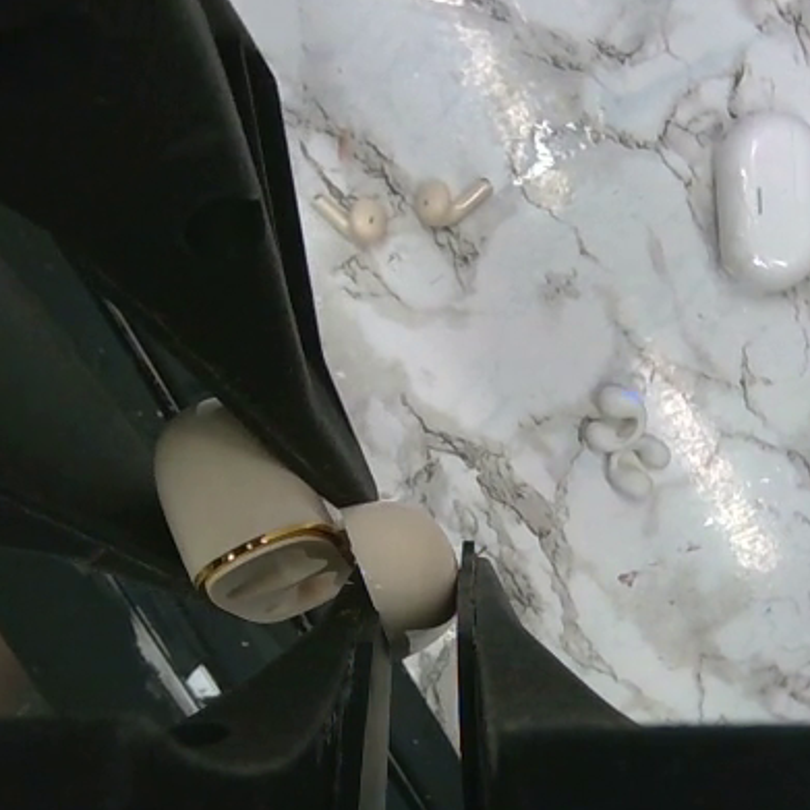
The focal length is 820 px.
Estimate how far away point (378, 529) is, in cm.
12.0
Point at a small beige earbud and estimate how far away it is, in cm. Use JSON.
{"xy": [436, 208], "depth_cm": 32.7}
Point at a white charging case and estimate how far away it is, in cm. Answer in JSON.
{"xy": [767, 162], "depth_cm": 30.6}
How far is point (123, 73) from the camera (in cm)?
6.2
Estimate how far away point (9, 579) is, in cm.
37.1
